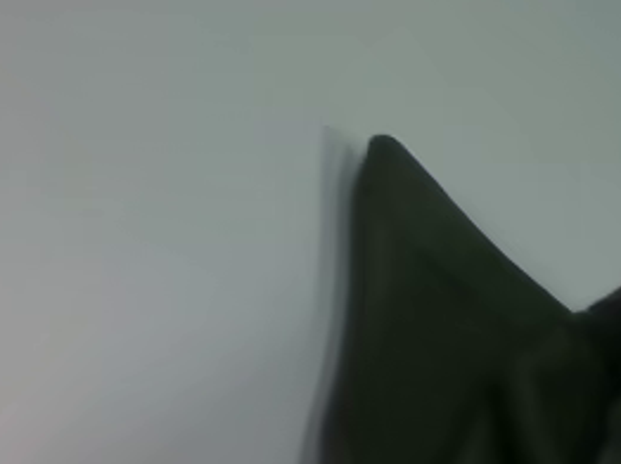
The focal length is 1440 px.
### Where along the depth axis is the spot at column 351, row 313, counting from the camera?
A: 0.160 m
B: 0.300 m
B

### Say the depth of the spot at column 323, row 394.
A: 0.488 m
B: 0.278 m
B

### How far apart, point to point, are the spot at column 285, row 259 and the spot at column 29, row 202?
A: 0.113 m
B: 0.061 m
B

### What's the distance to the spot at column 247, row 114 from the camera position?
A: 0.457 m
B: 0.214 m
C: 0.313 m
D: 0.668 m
C

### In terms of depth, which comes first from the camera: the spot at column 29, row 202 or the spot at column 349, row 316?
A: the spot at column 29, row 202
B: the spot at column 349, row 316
A

